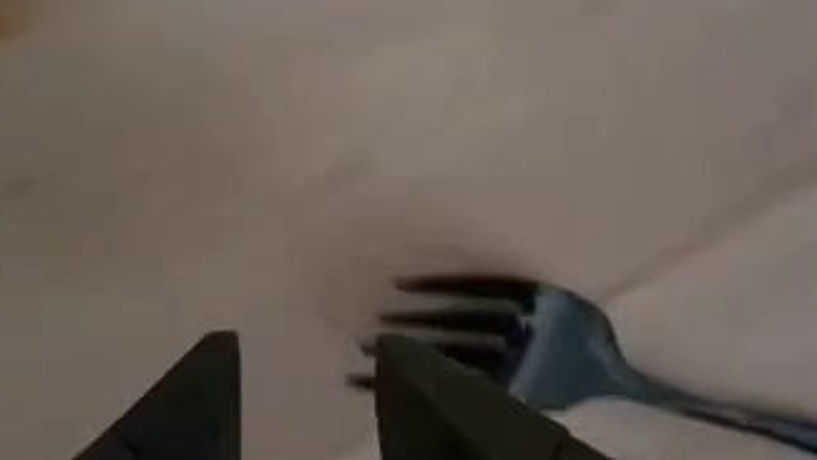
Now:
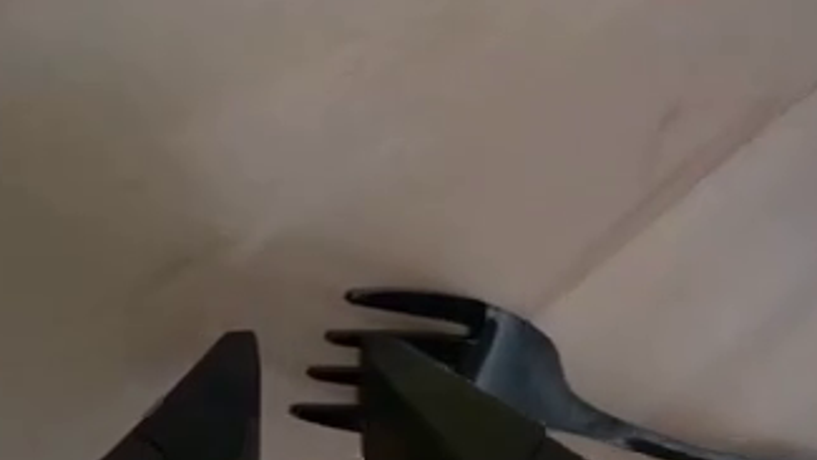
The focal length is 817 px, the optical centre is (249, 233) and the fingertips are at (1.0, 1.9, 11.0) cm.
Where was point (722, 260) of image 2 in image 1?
out of view
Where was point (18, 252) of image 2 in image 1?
[194, 162]
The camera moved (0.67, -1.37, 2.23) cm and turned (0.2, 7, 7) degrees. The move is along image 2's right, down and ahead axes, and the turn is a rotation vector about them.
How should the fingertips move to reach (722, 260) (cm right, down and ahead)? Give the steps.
Same point in image 1: out of view, so can't triangulate
Depth by eye ≈ 17.5 cm
Right of the camera = (x - centre x) · depth / focal length = (722 - 249) · 17.5 / 817 = 10.1 cm
Down from the camera = (y - centre y) · depth / focal length = (260 - 233) · 17.5 / 817 = 0.6 cm
Offset = (right, down, depth) - fingertips = (10.1, 0.6, 17.5) - (1.0, 1.9, 11.0) = (9.1, -1.3, 6.5) cm
Is that point where the fingertips would close? no
